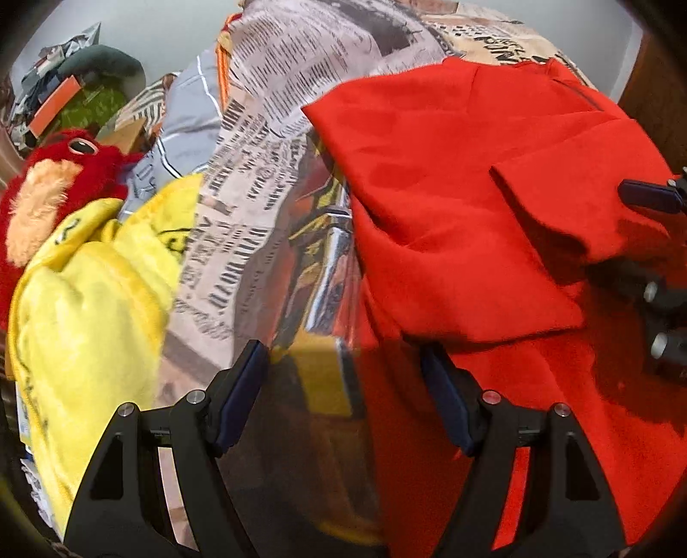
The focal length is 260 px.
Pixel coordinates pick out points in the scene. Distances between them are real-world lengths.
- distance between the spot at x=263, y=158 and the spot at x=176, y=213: 9.1 cm
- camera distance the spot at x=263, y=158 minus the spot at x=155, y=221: 3.8 cm
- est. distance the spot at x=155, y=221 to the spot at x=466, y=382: 23.5 cm
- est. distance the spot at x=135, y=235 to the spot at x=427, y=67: 29.8 cm
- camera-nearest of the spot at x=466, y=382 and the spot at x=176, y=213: the spot at x=466, y=382
